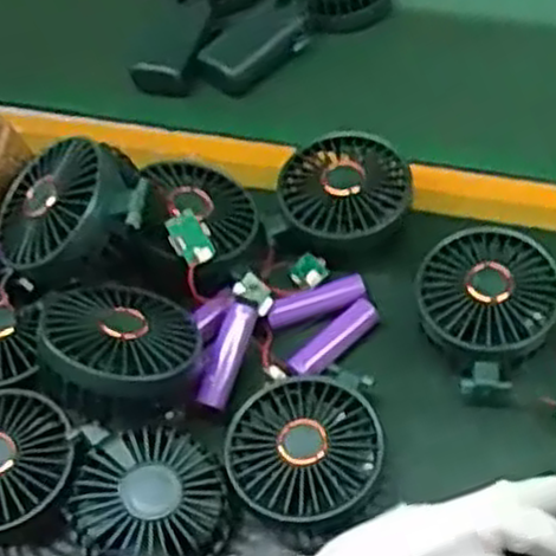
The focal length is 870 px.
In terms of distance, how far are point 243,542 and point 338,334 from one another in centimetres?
14.3

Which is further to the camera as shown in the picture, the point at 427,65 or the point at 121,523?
the point at 427,65

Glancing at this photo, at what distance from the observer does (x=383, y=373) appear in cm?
53.4

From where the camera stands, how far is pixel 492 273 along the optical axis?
0.52m

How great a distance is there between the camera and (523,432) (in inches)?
20.08

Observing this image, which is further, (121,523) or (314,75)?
(314,75)

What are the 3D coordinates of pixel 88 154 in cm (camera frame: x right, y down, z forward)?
(-10.8, -6.9, 52.6)

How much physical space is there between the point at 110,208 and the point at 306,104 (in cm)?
26.8

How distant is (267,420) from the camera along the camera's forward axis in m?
0.48

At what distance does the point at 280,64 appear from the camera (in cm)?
71.6

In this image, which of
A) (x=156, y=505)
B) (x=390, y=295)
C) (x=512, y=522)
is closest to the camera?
(x=512, y=522)

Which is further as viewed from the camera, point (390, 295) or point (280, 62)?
point (280, 62)

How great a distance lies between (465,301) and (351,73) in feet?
0.89

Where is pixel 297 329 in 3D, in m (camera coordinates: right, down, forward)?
(0.013, 0.033, 0.556)

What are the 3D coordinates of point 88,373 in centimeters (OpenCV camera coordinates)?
(-9.9, 5.1, 46.4)

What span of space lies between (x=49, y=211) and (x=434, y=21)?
0.36 meters

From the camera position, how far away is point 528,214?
0.58 meters

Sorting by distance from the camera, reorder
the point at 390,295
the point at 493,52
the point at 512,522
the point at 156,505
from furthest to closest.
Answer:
the point at 493,52
the point at 390,295
the point at 156,505
the point at 512,522

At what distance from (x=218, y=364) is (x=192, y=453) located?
3.32 inches

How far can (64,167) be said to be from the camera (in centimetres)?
52.7

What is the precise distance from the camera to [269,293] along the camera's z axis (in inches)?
21.54

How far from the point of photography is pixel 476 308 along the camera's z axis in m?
0.52

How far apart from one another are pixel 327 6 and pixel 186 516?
17.15 inches
